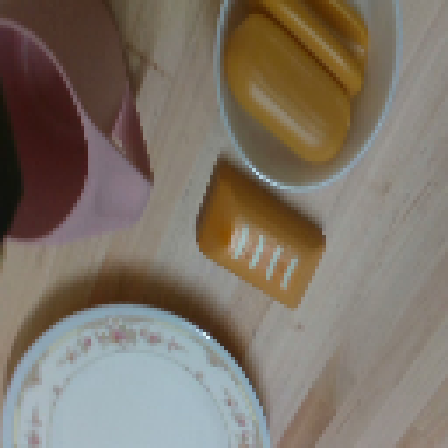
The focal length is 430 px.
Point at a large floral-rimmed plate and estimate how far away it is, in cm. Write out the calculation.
Pixel: (110, 376)
Edge pixels: (15, 376), (243, 376)
Size in pixels = 243 - 15 = 228 px
Physical size: about 19.0 cm
Depth = focal length * physical size / size in pixels = 430 * 19.0 / 228 = 35.8 cm
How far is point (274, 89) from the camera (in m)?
0.267
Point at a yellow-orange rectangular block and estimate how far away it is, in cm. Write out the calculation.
Pixel: (243, 229)
Edge pixels: (207, 204), (314, 271)
Size in pixels = sqrt((314 - 207)^2 + (271 - 204)^2) = 126 px
Physical size: about 9.0 cm
Depth = focal length * physical size / size in pixels = 430 * 9.0 / 126 = 30.7 cm
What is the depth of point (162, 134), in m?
0.318
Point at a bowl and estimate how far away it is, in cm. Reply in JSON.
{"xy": [267, 155], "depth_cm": 29.1}
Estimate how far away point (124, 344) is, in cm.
36.5
